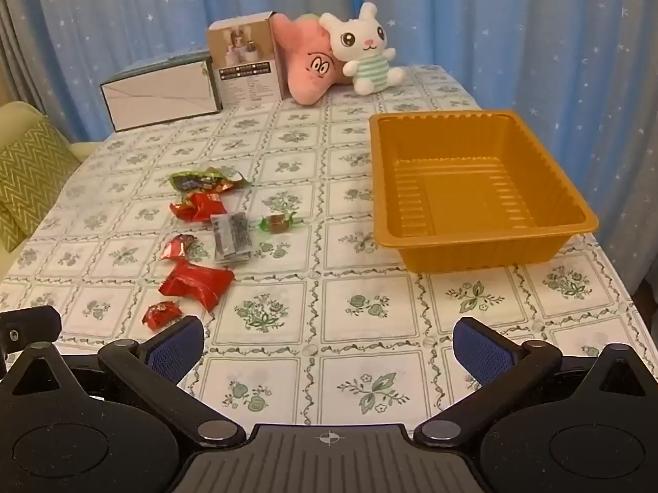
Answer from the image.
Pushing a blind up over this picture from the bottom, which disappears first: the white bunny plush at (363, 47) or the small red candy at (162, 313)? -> The small red candy
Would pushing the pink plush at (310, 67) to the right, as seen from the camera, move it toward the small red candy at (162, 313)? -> No
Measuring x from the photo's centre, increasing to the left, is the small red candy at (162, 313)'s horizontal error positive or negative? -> Positive
